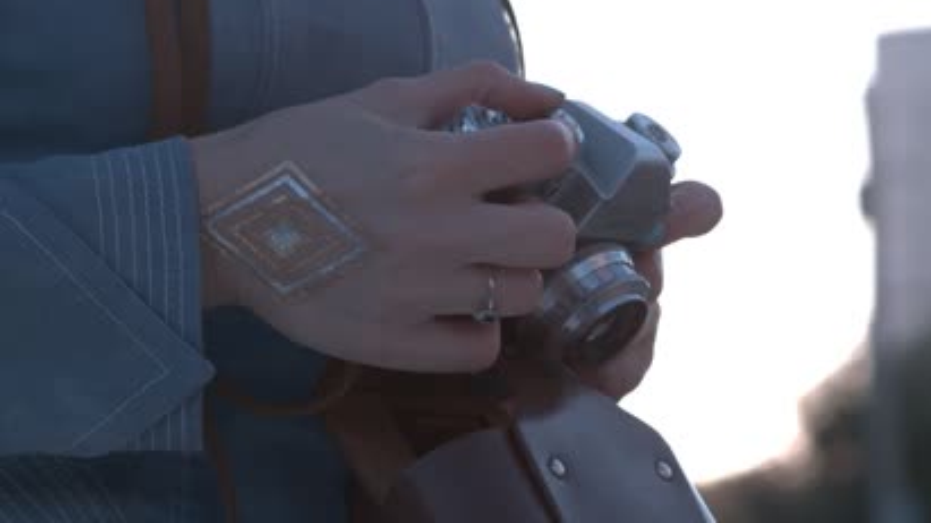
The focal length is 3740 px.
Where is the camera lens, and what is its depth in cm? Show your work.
Pixel: (590, 306)
Edges: (547, 352), (630, 256)
Apparent span = √((630 − 547)² + (352 − 256)²) = 127 px
Real span ≈ 4.8 cm
Depth = focal length × real span ÷ apparent span = 3740 × 4.8 ÷ 127 = 141.4 cm
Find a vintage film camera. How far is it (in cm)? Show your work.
Pixel: (603, 232)
Edges: (578, 363), (610, 118)
Apparent span = √((610 − 578)² + (363 − 118)²) = 247 px
Real span ≈ 9.4 cm
Depth = focal length × real span ÷ apparent span = 3740 × 9.4 ÷ 247 = 142.3 cm
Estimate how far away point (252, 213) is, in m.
1.34
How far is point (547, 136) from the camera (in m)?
1.35
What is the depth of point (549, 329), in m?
1.43
